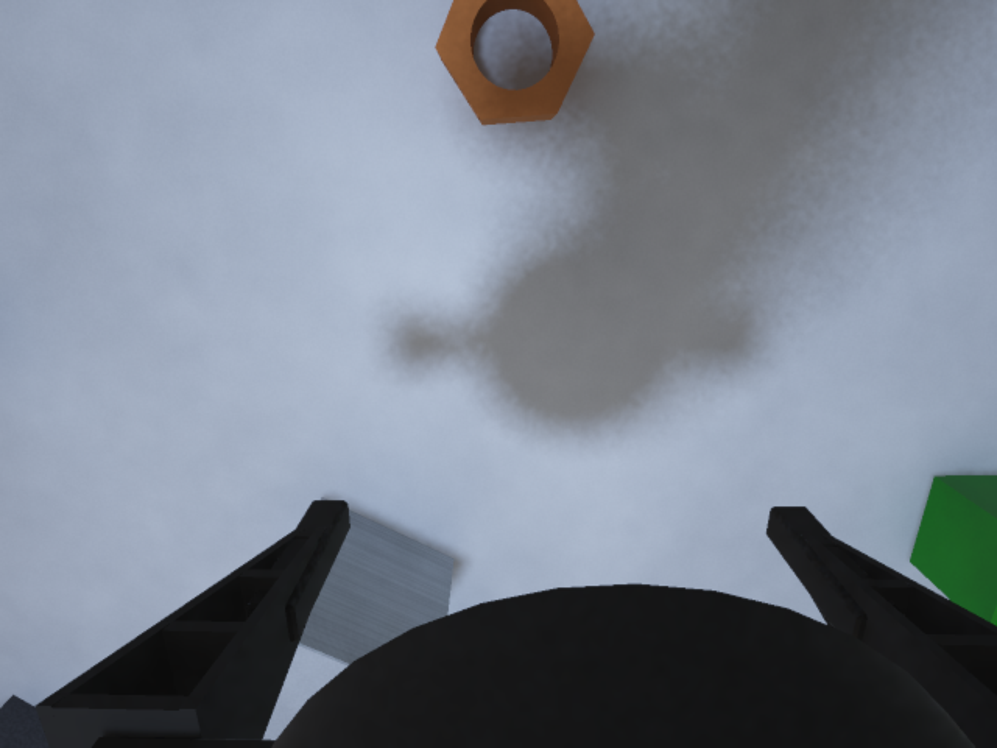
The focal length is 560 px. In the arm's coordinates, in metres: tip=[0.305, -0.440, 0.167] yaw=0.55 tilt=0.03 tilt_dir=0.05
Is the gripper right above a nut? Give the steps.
Nut: pixel (528, 102)
Going straight down, the gripper lands at: (529, 363)
Error right in the picture ≈ -0.003 m
Error up in the picture ≈ 0.085 m
Picture right, in the arm's axes = (cos(yaw), sin(yaw)) = (cos(0.55), sin(0.55)) = (0.853, 0.523)
Picture up, in the arm's axes = (-sin(yaw), cos(yaw)) = (-0.523, 0.853)
Move = error right × picture right + error up × picture up = -0.003 × (0.853, 0.523) + 0.085 × (-0.523, 0.853) = (-0.047, 0.071) m
Target = tip + move = (0.305, -0.440) + (-0.047, 0.071) = (0.258, -0.369) m
Length of the move = √((-0.047)² + 0.071²) = 0.085 m
Lined up (within 0.02 m)? 0.085 ≥ 0.02, so no
